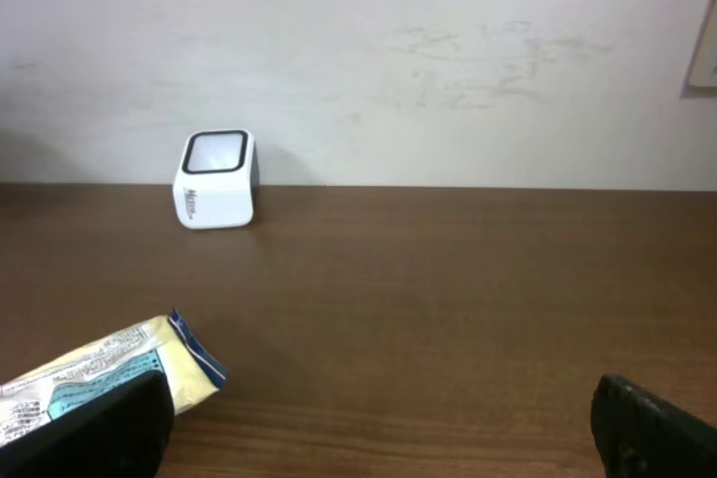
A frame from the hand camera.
Question: Relative to the gripper, is the white packet on the left? Yes or no?
Answer: yes

Question: Robot, how far forward along the approach axis is the white packet from your fingertips, in inches? No need to be exact.
Answer: 6 in in the pointing direction.

